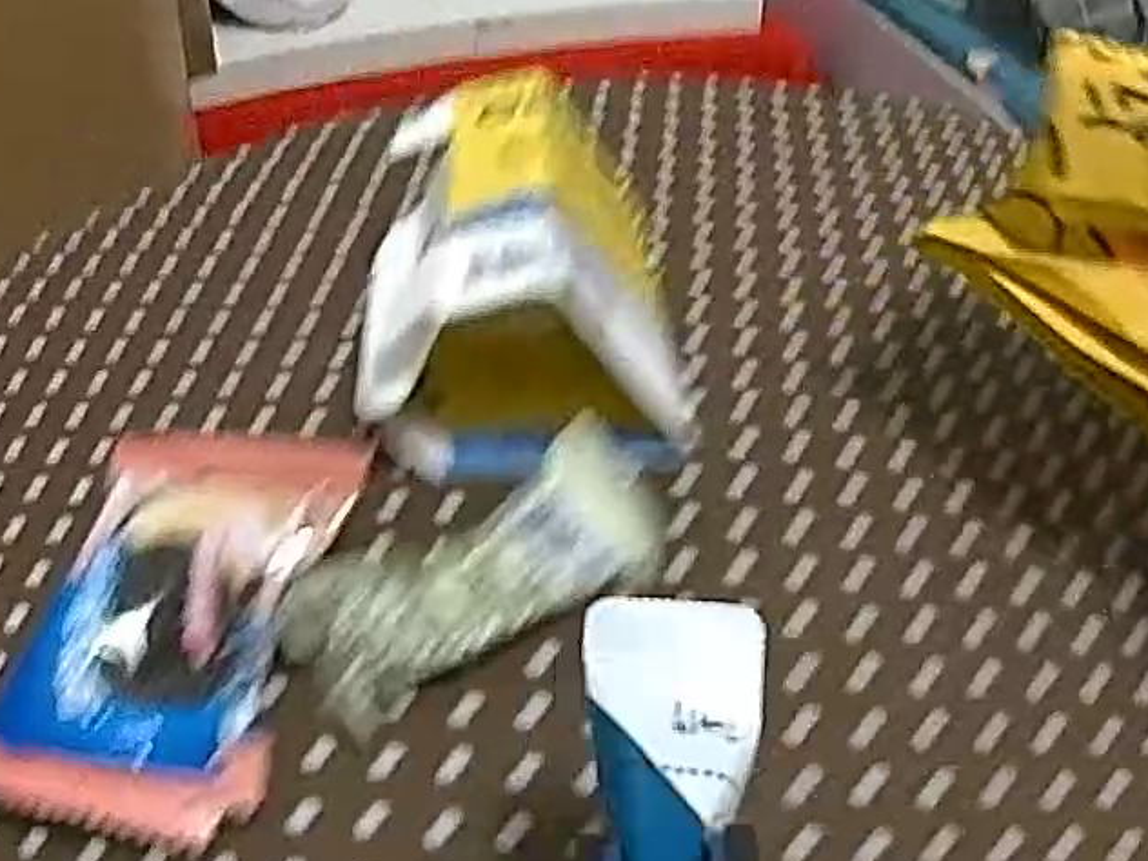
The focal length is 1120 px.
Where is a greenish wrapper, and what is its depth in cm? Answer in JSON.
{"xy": [460, 591], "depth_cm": 20.1}
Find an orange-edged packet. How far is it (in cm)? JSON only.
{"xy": [151, 645], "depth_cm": 17.9}
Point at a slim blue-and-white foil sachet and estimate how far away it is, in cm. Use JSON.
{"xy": [672, 827], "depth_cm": 11.4}
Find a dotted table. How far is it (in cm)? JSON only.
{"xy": [1007, 738], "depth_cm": 20.0}
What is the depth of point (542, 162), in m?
0.232
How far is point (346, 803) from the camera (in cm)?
18.2
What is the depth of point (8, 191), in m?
0.679
